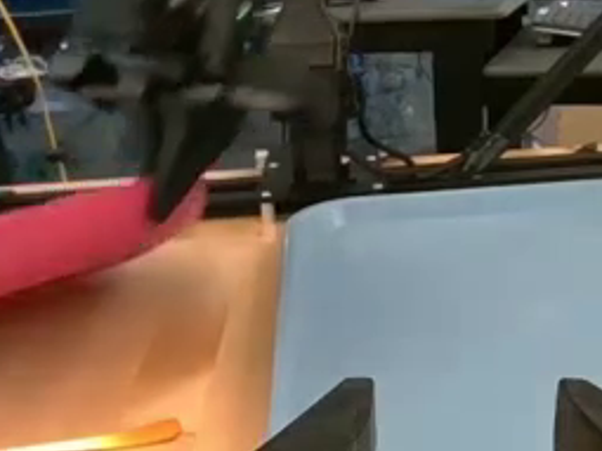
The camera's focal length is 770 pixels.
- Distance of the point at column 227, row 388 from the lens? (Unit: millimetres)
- 454 millimetres
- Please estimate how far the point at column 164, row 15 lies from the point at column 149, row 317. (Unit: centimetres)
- 22.6 centimetres
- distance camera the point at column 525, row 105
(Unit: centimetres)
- 77.3 centimetres
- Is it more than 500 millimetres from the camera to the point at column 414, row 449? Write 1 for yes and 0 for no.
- 0
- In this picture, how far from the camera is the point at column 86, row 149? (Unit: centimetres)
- 331.1 centimetres
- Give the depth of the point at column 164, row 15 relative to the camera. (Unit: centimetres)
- 43.0 centimetres
